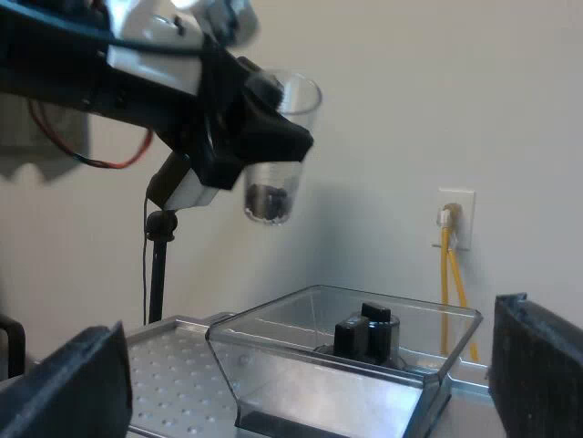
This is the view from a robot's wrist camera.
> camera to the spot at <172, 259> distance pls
Maybe 59.2 inches.
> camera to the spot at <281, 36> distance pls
Maybe 51.3 inches.
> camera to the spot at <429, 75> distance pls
Maybe 45.1 inches.
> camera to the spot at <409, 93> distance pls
Maybe 45.9 inches.
